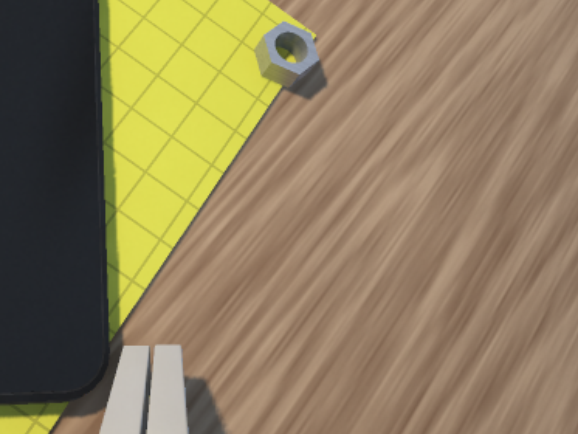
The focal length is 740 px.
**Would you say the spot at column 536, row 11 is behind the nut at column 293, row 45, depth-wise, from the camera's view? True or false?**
true

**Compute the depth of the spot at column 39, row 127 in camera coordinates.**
18.4 cm

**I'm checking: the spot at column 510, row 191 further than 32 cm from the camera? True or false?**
false

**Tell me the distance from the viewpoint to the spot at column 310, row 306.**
20.9 cm

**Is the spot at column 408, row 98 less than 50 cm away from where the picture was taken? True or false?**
true

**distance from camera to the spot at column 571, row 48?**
28.7 cm

